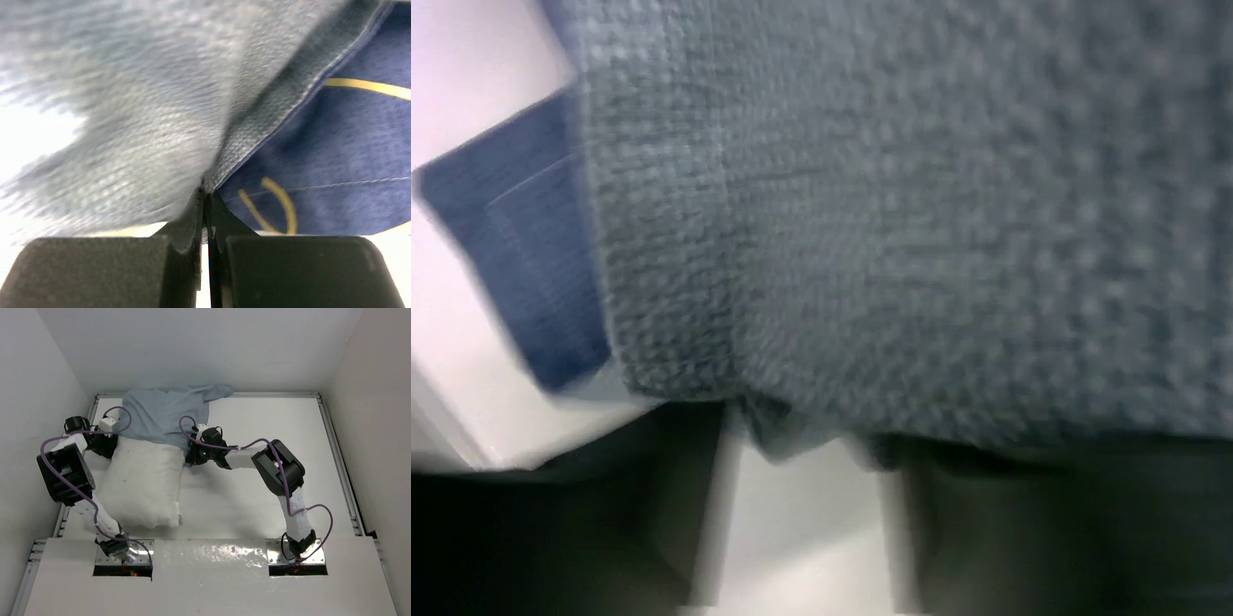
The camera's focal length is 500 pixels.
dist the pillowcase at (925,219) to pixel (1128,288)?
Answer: 0.030 meters
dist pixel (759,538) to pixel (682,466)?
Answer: 0.113 meters
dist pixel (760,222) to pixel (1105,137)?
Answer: 0.061 meters
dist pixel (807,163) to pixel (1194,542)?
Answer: 0.077 meters
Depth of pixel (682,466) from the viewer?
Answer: 0.110 meters
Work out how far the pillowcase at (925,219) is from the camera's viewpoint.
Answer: 0.079 meters
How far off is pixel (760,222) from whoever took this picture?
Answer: 0.099 meters
